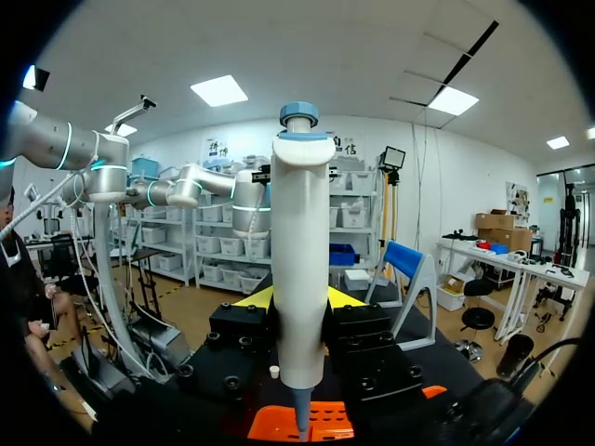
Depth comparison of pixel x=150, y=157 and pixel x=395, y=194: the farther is pixel x=150, y=157.
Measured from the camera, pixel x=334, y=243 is 2.71 metres away.
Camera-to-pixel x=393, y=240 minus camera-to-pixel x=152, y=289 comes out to 0.94 metres.
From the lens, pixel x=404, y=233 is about 2.59 metres away.
